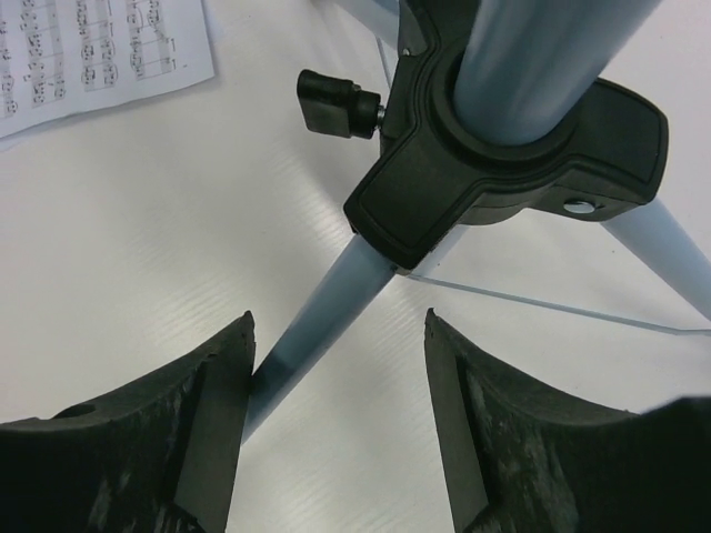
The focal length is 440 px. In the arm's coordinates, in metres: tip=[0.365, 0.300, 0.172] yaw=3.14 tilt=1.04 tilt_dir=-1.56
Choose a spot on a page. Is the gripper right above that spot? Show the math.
Page: pixel (78, 56)
Going straight down, the gripper lands at: (355, 335)
Error right in the picture ~ -0.220 m
Error up in the picture ~ 0.224 m
Picture right, in the arm's axes = (cos(yaw), sin(yaw)) = (cos(3.14), sin(3.14)) = (-1.000, 0.002)
Picture up, in the arm's axes = (-sin(yaw), cos(yaw)) = (-0.002, -1.000)
Move = error right * picture right + error up * picture up = -0.220 * (-1.000, 0.002) + 0.224 * (-0.002, -1.000) = (0.220, -0.224) m
Target = tip + move = (0.365, 0.300) + (0.220, -0.224) = (0.585, 0.076) m
Distance to move = sqrt(0.220**2 + (-0.224)**2) = 0.314 m
Lined up (within 0.02 m)? 0.314 >= 0.02, so no
